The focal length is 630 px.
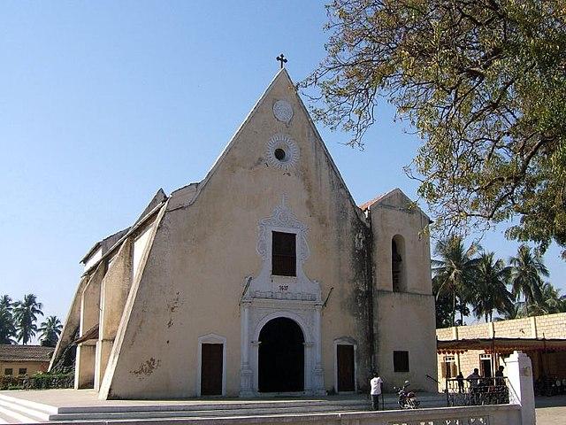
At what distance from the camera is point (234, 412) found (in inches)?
663

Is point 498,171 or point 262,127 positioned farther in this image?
point 262,127

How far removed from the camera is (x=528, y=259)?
50.4 m

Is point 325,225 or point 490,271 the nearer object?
point 325,225

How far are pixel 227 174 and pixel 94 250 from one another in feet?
43.0

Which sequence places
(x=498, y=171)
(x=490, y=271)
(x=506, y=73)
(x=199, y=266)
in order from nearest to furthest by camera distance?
(x=506, y=73) → (x=498, y=171) → (x=199, y=266) → (x=490, y=271)

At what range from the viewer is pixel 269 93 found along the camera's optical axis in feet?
75.4

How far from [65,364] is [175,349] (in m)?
11.3

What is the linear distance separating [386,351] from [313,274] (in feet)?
12.7

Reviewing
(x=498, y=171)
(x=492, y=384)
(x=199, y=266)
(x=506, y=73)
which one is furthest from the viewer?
(x=199, y=266)

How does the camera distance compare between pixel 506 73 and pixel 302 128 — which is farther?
pixel 302 128

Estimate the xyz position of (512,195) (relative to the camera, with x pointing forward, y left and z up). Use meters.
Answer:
(13.27, -4.81, 0.36)

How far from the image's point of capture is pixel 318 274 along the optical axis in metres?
22.2

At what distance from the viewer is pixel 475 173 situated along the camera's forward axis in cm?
1280

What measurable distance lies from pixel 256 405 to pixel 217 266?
4.86 metres

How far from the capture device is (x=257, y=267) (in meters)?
21.2

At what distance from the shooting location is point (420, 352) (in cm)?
2348

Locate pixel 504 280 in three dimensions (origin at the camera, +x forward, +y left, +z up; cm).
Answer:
(4825, -1687, -515)

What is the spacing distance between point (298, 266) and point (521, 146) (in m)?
10.9

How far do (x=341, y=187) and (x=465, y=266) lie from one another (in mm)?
25554

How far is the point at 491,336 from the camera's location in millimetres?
33625

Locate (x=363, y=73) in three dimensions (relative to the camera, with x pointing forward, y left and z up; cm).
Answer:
(1238, -156, 272)

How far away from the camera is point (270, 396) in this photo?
20031 millimetres
